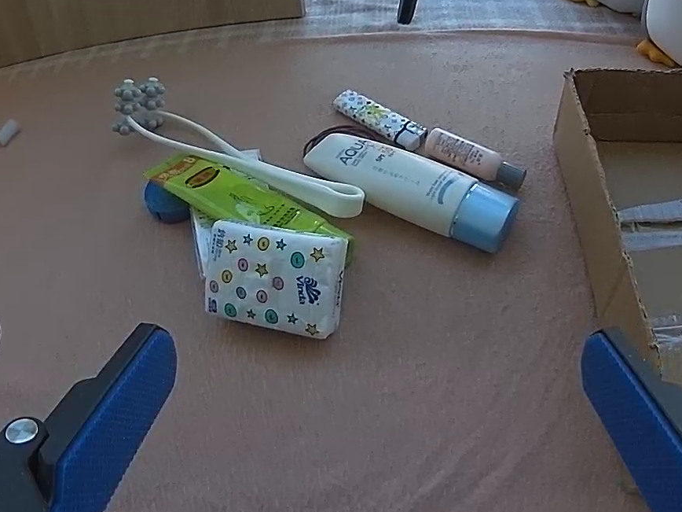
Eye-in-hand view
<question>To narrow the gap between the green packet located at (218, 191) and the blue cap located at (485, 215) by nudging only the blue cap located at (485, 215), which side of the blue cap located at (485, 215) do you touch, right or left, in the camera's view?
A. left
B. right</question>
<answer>B</answer>
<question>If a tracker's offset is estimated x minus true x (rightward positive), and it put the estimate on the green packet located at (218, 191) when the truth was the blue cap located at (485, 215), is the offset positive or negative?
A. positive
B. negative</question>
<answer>B</answer>
